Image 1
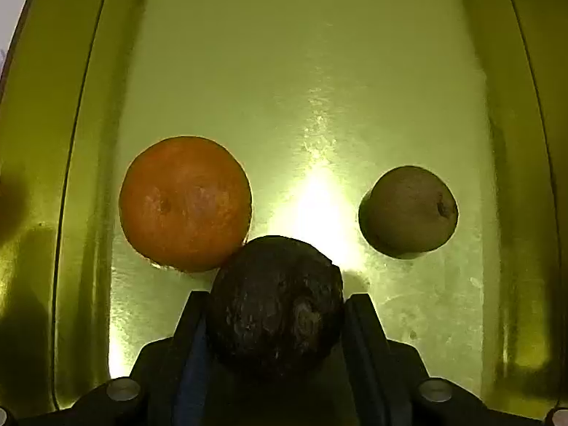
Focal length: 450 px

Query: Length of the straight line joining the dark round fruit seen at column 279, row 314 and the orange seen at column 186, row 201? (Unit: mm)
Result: 36 millimeters.
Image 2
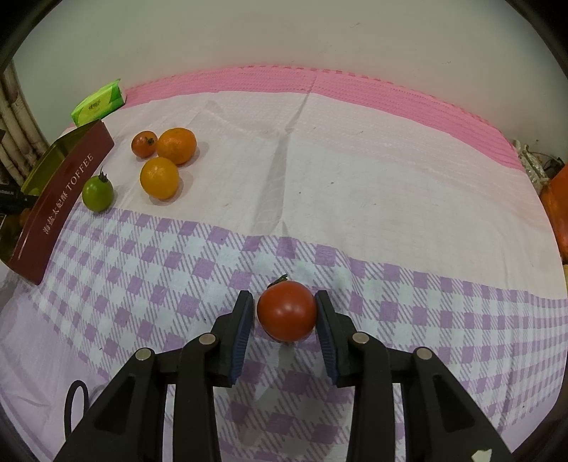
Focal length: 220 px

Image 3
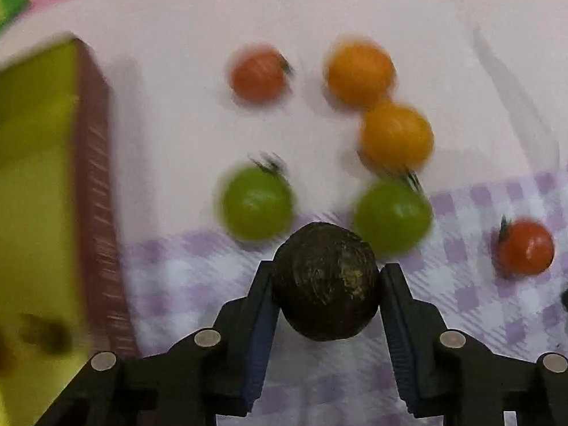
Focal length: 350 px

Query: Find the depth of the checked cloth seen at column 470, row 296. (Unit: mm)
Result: 165 millimeters.
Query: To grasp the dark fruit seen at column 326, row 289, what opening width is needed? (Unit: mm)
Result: 35 millimeters.
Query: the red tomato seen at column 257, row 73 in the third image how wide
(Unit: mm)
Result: 35 millimeters.
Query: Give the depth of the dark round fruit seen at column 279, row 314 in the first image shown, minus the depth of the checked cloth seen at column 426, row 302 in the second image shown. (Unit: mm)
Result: -20 millimeters.
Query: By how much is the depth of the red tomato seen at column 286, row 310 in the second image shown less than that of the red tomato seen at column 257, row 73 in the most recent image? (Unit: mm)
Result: 84 millimeters.
